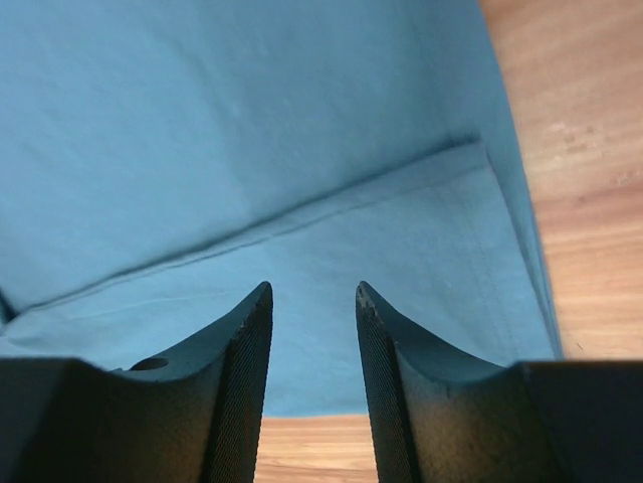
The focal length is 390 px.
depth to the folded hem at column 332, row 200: 7.3 inches
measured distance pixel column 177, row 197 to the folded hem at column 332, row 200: 3.5 inches
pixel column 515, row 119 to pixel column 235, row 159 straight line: 4.9 inches
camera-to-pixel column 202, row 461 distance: 2.6 inches
